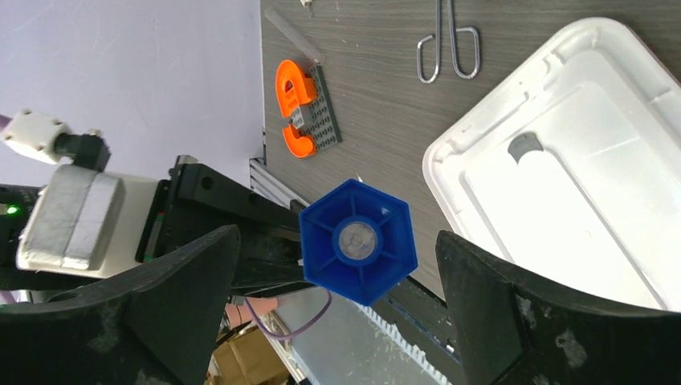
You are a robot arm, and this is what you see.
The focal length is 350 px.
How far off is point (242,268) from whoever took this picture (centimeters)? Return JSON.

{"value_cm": 20.9}

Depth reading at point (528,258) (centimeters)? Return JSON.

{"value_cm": 33.6}

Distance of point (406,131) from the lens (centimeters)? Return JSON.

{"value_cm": 42.8}

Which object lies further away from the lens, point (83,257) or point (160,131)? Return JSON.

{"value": "point (160,131)"}

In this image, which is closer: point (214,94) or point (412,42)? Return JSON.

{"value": "point (412,42)"}

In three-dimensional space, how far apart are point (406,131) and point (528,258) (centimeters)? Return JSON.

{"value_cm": 19.7}

